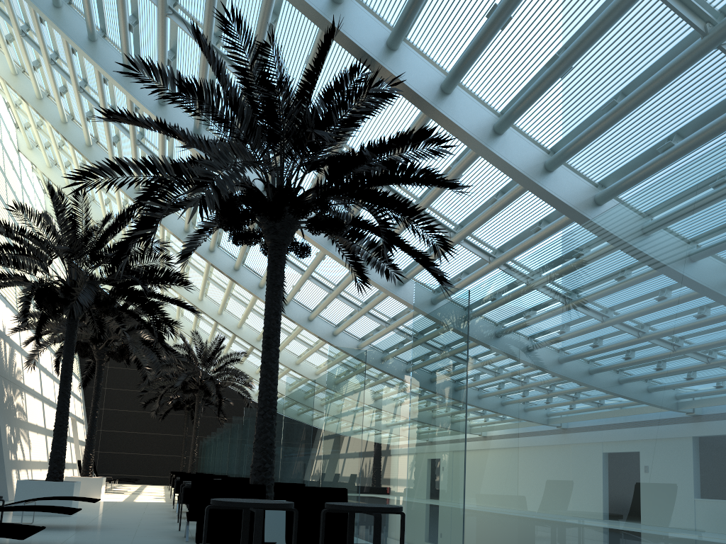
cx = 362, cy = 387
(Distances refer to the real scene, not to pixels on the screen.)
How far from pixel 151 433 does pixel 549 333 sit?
115 ft

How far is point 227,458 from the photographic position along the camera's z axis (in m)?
21.1

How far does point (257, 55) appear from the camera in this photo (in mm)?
7659

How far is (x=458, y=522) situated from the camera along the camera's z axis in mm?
5022

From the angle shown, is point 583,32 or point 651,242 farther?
point 583,32

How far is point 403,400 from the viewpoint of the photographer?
6.59m

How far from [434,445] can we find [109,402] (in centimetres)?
3435

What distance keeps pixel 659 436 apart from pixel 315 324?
1787cm

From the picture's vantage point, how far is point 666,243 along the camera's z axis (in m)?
3.20

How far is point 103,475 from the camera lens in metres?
35.2

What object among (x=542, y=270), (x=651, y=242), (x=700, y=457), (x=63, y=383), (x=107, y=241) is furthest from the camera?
(x=107, y=241)

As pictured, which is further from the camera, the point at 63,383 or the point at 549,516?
the point at 63,383

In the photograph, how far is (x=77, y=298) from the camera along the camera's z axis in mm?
12253

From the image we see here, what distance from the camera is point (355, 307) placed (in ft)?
58.9

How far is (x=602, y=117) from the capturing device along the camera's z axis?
8026 millimetres

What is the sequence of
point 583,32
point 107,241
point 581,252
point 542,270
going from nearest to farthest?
point 581,252 → point 542,270 → point 583,32 → point 107,241

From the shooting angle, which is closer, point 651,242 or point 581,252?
point 651,242

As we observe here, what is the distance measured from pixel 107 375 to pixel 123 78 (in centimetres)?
2513

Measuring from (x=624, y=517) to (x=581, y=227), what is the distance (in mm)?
1804

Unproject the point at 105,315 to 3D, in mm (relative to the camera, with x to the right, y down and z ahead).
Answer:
(-5413, -1504, 13019)

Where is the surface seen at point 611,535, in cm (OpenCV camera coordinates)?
(136, 81, 339)

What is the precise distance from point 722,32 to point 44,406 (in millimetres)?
22349

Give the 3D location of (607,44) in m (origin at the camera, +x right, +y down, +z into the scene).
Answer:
(11.78, -16.51, 29.82)
